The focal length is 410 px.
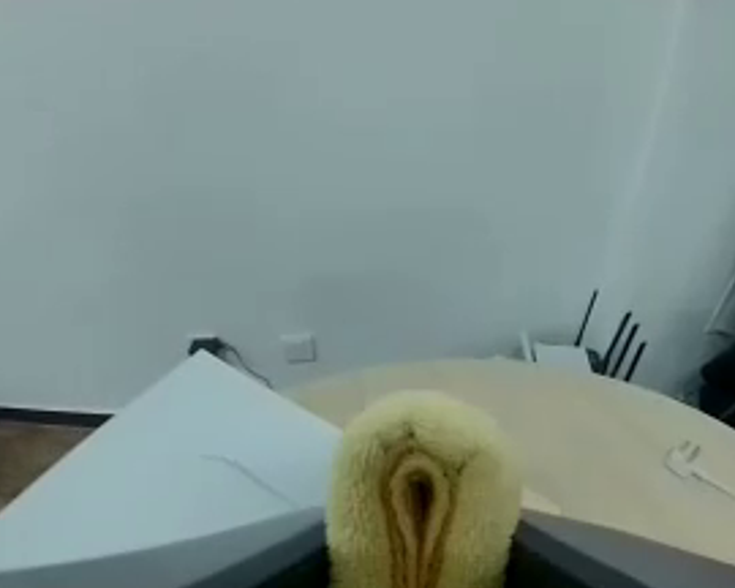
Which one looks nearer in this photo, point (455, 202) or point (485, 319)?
point (455, 202)

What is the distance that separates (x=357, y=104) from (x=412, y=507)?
82.7 cm

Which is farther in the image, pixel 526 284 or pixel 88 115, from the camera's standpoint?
pixel 526 284

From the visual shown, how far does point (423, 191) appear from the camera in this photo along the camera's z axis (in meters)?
0.885

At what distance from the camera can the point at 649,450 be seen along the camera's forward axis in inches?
16.06

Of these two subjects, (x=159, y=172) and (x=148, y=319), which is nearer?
(x=159, y=172)

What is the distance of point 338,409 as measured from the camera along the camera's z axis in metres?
0.508

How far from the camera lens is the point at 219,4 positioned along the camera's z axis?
0.685 metres

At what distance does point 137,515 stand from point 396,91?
0.807 metres

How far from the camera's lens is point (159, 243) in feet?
3.192

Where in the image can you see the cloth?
(412, 570)

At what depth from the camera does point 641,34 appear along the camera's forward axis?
65.3cm

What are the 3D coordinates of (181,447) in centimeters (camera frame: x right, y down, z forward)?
(-8.0, 6.4, 16.4)

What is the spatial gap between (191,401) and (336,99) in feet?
2.432

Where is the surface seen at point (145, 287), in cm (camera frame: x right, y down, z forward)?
(-58.4, -2.1, 104.5)

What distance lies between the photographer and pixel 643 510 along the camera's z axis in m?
0.350

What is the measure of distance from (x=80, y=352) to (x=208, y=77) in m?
0.939

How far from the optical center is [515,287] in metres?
1.009
